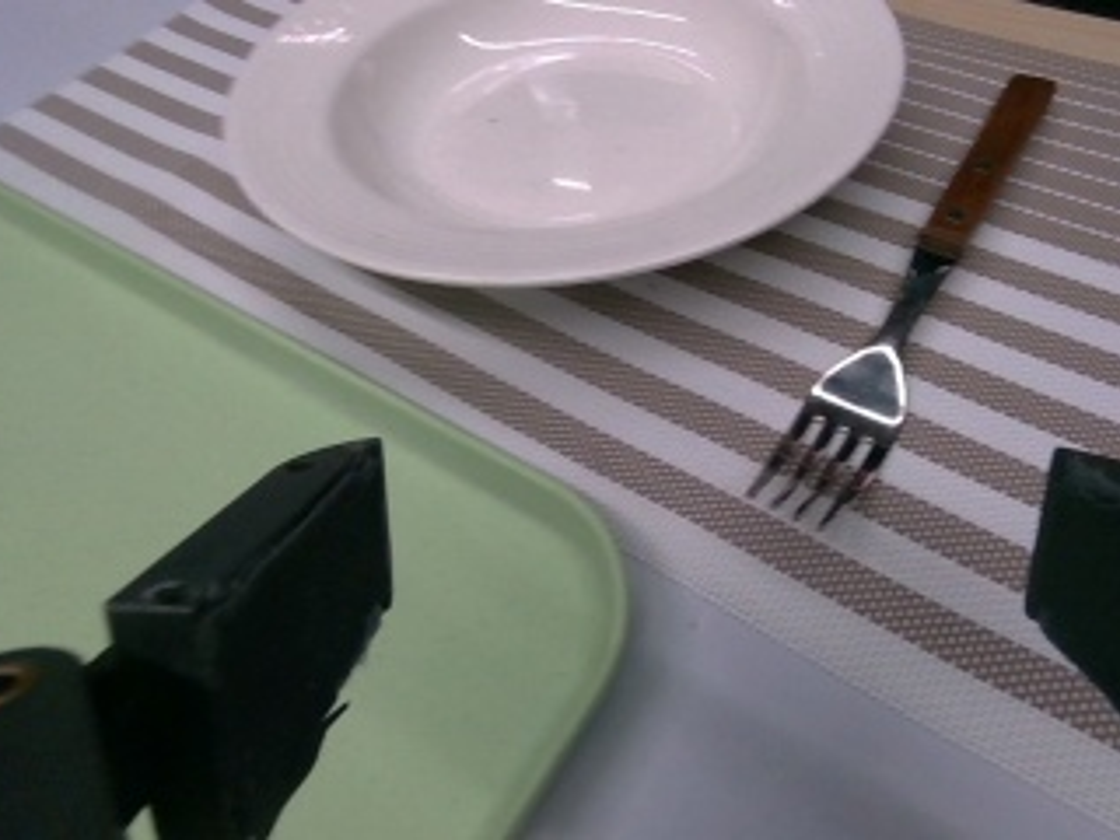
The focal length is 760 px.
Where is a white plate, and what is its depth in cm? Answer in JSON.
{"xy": [481, 141], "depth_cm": 26.3}
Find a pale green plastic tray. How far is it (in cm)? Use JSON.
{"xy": [99, 404], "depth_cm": 21.3}
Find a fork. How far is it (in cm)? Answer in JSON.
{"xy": [852, 411], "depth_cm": 19.6}
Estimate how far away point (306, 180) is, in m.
0.221
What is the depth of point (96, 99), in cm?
31.3
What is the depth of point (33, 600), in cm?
18.0
